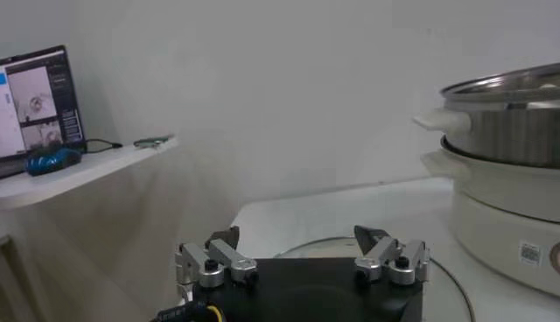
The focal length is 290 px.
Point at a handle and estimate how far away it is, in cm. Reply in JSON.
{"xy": [448, 121], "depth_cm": 33.5}
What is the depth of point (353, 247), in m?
0.458
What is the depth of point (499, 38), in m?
0.581
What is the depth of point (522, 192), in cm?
29.0
